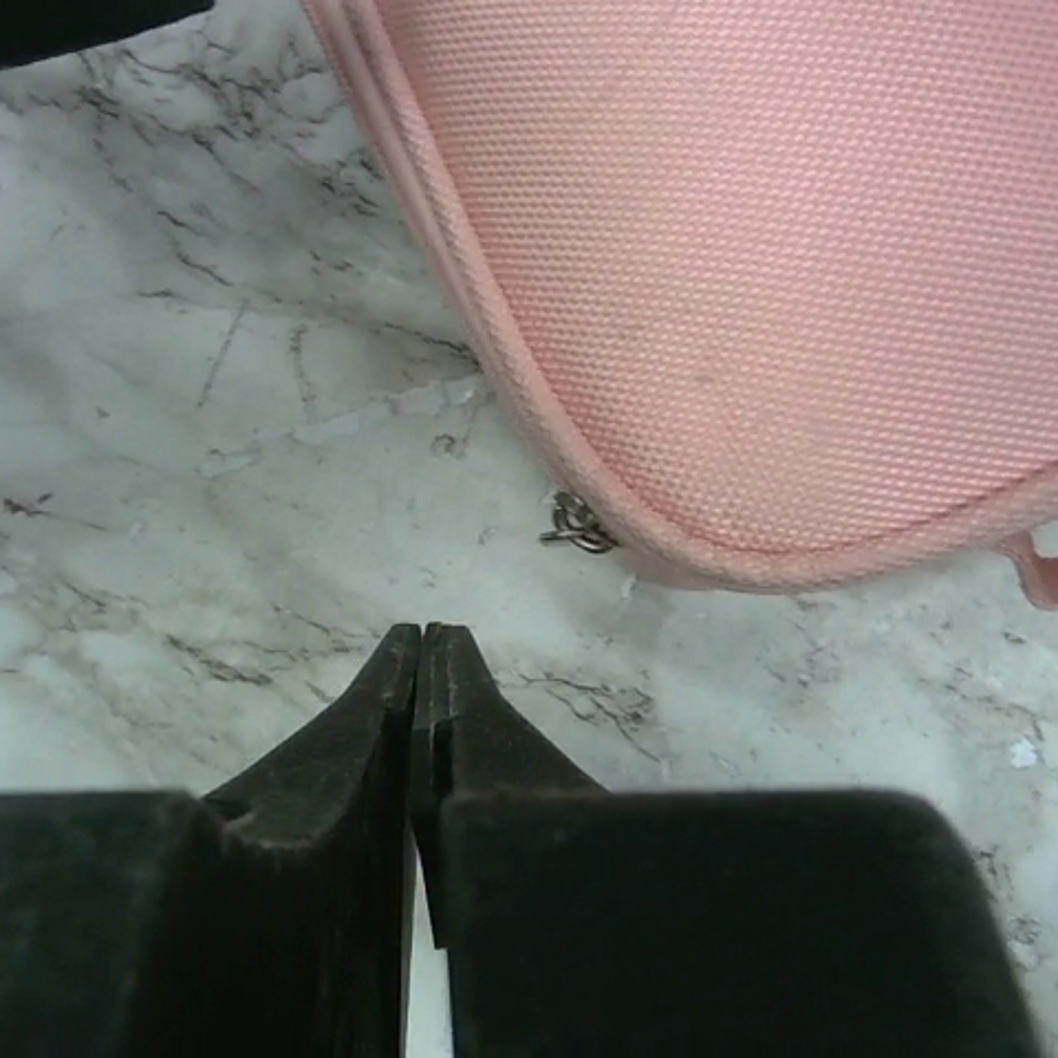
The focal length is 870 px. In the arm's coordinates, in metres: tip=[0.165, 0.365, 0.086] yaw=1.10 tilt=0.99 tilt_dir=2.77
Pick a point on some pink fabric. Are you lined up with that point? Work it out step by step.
Pink fabric: pixel (805, 274)
Spot straight below the gripper: (476, 633)
Gap right in the image ≈ 0.058 m
Gap up in the image ≈ 0.049 m
Image right, in the arm's axes = (cos(yaw), sin(yaw)) = (cos(1.10), sin(1.10)) = (0.454, 0.891)
Image up, in the arm's axes = (-sin(yaw), cos(yaw)) = (-0.891, 0.454)
Move = gap right × image right + gap up × image up = 0.058 × (0.454, 0.891) + 0.049 × (-0.891, 0.454) = (-0.017, 0.074) m
Goal = tip + move = (0.165, 0.365) + (-0.017, 0.074) = (0.148, 0.439) m
Distance to move = √((-0.017)² + 0.074²) = 0.076 m
Lined up (within 0.02 m)? 0.076 ≥ 0.02, so no
